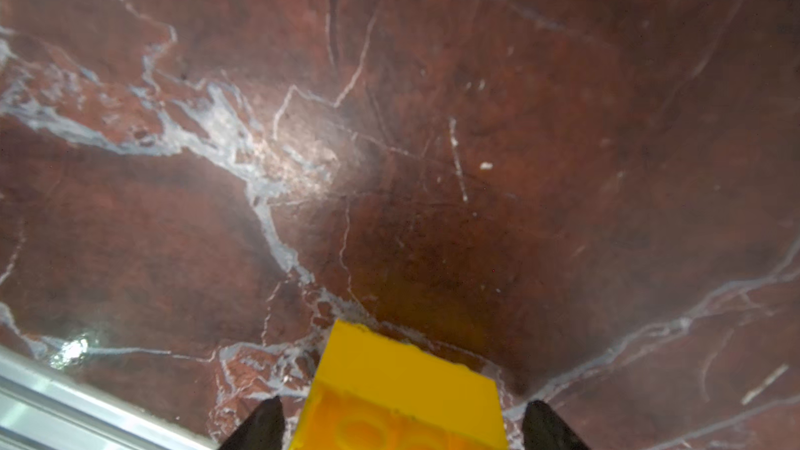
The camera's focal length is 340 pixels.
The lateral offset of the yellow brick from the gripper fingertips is 0.1 centimeters to the right.
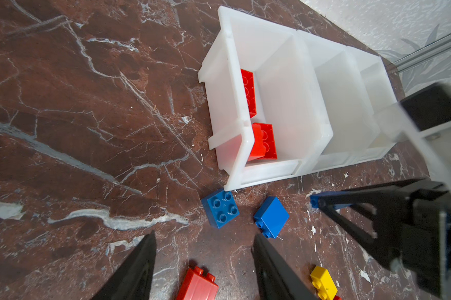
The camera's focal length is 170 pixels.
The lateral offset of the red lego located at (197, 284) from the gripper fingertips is 0.6 centimeters to the left.
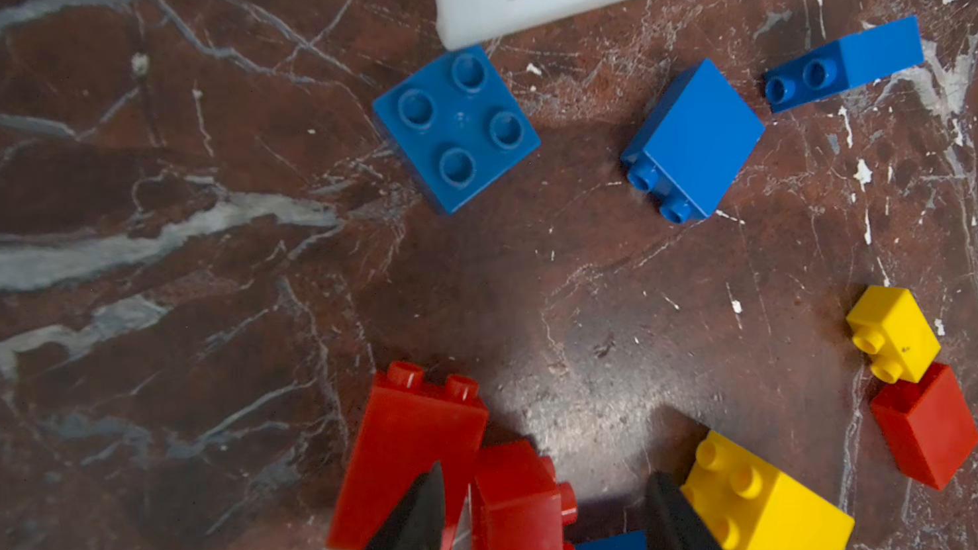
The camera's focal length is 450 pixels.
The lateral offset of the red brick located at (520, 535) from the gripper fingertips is 0.5 centimeters to the left.
